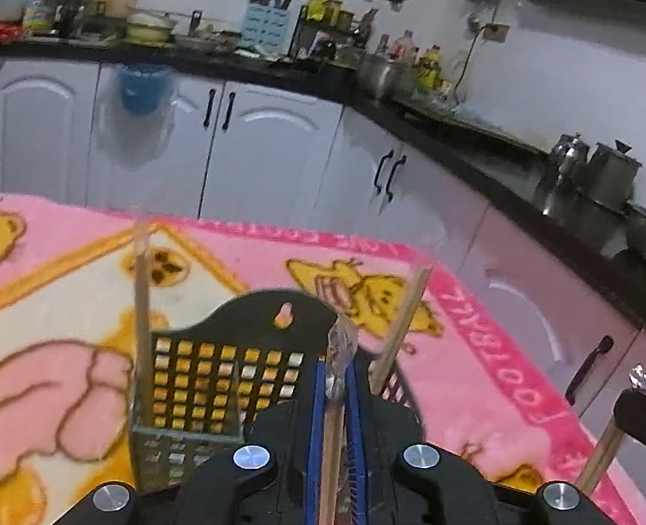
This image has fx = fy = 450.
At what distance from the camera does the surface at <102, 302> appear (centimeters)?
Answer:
Approximately 44.9 centimeters.
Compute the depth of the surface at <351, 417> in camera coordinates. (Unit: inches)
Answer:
About 3.5 inches from the camera.
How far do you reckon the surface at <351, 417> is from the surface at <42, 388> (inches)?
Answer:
Around 13.8 inches.
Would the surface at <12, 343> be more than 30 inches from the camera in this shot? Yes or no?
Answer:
no
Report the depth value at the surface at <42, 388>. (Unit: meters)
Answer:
It's 0.323 meters away.
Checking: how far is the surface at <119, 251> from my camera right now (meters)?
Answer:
Looks like 0.544 meters.
